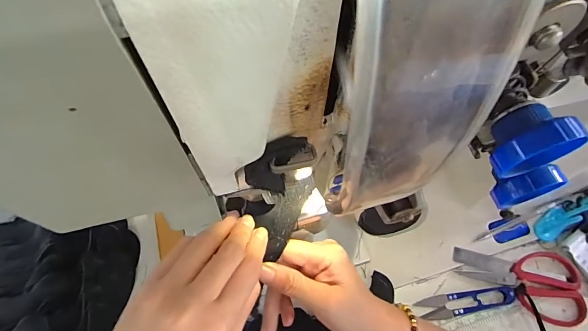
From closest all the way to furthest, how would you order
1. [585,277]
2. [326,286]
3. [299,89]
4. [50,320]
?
[299,89]
[326,286]
[50,320]
[585,277]

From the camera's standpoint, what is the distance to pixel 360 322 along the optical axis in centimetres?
27.3

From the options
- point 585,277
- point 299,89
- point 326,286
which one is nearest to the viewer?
point 299,89

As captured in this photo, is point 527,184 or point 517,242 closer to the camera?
point 527,184

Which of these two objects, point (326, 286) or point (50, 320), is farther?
point (50, 320)

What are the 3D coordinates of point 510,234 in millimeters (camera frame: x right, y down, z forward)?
(293, 93, 464)

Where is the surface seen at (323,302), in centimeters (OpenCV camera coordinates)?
(2.2, 10.0, 25.7)

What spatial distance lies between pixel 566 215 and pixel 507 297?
6.05 inches

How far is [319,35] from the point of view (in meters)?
0.09

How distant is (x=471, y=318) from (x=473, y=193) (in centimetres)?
16.1

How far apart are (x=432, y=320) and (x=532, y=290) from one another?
136 mm

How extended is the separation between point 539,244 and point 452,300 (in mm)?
157

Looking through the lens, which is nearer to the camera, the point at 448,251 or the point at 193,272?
the point at 193,272

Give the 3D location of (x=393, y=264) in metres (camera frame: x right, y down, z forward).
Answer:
(0.125, 0.124, 0.438)

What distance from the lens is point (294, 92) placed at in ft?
0.35

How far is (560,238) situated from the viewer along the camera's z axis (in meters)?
0.46

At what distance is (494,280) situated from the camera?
0.43 m

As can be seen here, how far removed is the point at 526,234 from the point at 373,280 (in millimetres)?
229

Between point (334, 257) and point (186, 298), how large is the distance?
0.12 meters

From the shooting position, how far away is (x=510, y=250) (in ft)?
1.49

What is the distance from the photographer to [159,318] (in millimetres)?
191

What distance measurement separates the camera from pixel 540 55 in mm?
90

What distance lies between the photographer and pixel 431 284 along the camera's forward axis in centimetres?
43.3
